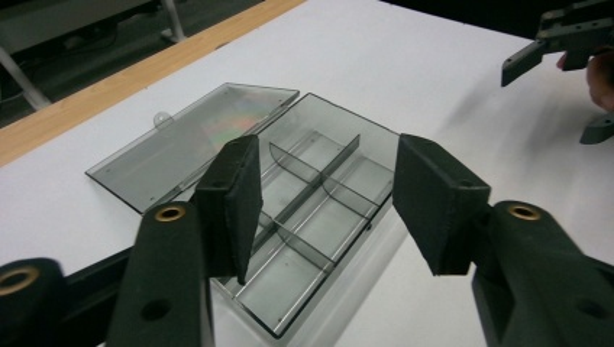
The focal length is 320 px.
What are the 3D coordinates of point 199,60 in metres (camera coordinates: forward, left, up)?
(0.430, 0.148, 0.156)

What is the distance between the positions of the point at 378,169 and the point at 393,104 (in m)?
0.105

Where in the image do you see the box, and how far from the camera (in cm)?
(319,210), 26.9 cm

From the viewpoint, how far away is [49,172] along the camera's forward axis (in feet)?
0.997

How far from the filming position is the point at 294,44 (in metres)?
0.457

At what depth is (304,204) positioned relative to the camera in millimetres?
270

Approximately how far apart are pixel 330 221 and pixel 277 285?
0.068 metres

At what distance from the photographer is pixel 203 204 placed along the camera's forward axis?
78mm

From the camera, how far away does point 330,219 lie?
10.38 inches

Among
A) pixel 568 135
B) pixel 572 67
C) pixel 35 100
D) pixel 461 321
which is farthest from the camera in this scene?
pixel 35 100

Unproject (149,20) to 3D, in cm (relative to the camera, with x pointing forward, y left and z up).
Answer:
(198.4, 100.0, 97.4)

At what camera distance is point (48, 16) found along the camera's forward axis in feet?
4.228

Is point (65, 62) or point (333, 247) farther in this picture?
point (65, 62)

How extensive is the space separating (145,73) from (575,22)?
0.491 metres

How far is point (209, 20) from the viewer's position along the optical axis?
2026 millimetres

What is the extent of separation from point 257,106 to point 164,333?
0.332 metres

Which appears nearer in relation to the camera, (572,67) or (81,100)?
(572,67)

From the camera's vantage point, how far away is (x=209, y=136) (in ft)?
1.076
